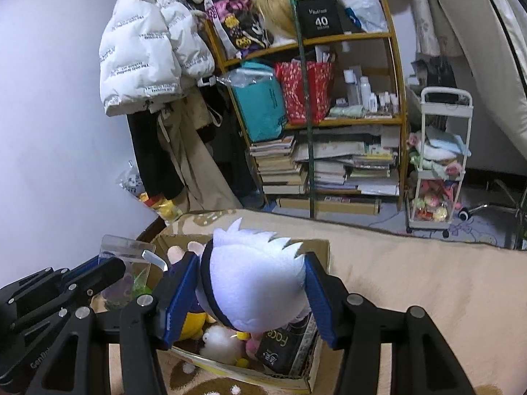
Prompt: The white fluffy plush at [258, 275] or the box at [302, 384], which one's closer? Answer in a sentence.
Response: Comparing the box at [302, 384] and the white fluffy plush at [258, 275], the smaller distance from the camera belongs to the white fluffy plush.

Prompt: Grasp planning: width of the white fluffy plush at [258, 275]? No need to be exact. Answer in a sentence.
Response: The white fluffy plush at [258, 275] is approximately 0.05 m in width.

